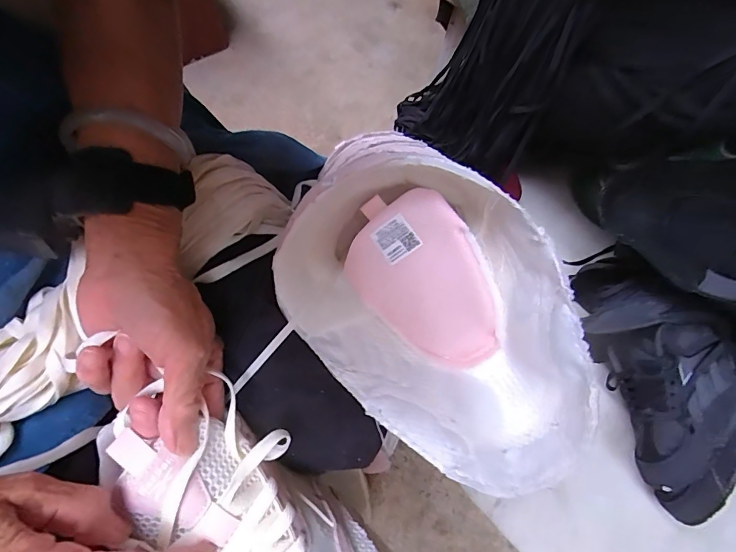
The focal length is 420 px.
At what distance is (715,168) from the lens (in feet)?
1.54

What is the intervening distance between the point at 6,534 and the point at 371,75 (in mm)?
900

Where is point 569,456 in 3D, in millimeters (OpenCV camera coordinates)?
(104, 93, 217)

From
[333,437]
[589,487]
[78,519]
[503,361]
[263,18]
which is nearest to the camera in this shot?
[78,519]

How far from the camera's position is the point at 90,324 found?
240mm

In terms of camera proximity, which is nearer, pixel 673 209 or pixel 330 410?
pixel 330 410

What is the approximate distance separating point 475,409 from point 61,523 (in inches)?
8.41

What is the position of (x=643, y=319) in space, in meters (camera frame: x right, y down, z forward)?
(0.351, 0.056, 0.536)

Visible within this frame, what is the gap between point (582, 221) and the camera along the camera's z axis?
692mm

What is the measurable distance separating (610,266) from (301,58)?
73.2 cm

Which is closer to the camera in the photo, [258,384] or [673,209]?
[258,384]

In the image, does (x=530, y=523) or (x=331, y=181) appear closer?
(x=331, y=181)

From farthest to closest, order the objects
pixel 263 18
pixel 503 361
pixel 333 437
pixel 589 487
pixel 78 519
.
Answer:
1. pixel 263 18
2. pixel 589 487
3. pixel 333 437
4. pixel 503 361
5. pixel 78 519

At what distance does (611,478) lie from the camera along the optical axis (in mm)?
582

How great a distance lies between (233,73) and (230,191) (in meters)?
0.72

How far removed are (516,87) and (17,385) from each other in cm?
60.1

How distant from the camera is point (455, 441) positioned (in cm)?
23.2

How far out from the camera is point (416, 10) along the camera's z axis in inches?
36.38

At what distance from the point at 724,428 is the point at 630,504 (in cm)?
17.1

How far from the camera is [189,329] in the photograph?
0.23 metres

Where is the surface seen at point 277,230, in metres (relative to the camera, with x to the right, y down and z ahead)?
(-0.069, -0.035, 0.323)

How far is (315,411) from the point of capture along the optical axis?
271 mm

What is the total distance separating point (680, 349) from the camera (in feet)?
1.71
